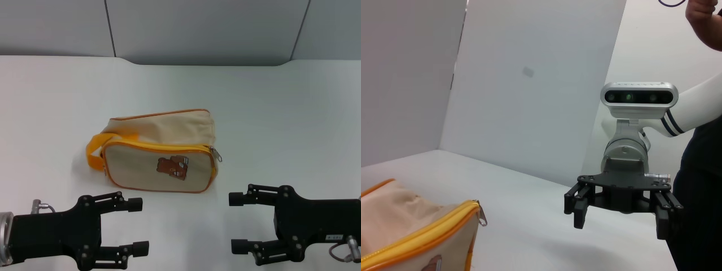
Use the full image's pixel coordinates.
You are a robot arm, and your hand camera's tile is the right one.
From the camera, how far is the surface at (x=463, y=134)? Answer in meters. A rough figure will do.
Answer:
0.96
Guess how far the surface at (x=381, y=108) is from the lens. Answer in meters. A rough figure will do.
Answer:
0.68
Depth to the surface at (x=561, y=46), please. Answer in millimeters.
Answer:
883
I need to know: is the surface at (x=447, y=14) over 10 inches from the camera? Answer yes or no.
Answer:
yes
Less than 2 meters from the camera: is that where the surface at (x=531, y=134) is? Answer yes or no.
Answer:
yes
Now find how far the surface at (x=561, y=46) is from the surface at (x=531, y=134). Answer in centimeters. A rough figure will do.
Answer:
24
